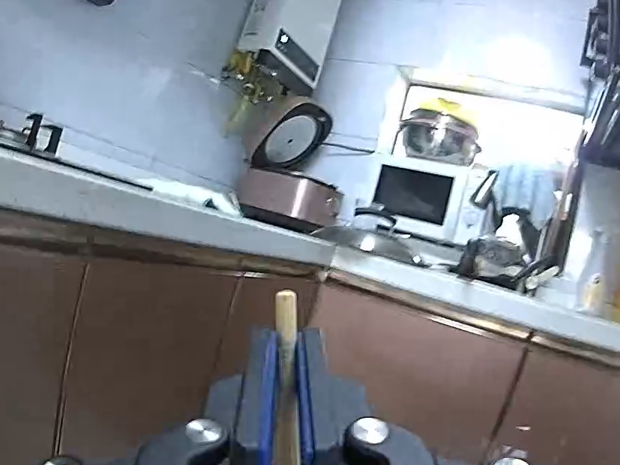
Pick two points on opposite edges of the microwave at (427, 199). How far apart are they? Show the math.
Physical span ≈ 25.0 cm
Endpoints: (423, 237), (433, 160)
Span in pixels = √((433 - 423)² + (237 - 160)²) = 78 px
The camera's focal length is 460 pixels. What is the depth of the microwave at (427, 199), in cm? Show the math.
Distance from the camera = focal length × physical span / span in pixels = 460 × 25.0 / 78 = 147.4 cm
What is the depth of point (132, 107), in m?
1.117
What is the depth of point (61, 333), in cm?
43.9
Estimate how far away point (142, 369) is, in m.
0.562
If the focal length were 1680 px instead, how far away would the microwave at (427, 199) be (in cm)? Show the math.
Distance from the camera = focal length × physical span / span in pixels = 1680 × 25.0 / 78 = 538.5 cm
